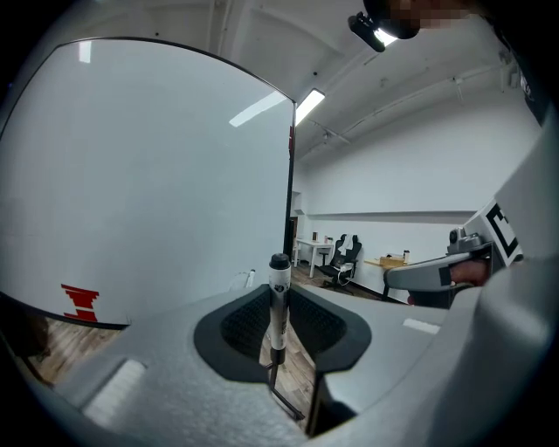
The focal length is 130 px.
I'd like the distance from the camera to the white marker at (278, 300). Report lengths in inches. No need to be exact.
about 4 in
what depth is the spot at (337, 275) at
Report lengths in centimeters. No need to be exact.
about 197 cm
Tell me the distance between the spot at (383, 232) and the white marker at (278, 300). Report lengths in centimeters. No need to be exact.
about 271 cm
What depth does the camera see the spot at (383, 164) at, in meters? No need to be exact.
about 1.98 m
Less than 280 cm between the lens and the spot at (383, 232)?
yep
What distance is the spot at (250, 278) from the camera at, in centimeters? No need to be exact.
about 39 cm
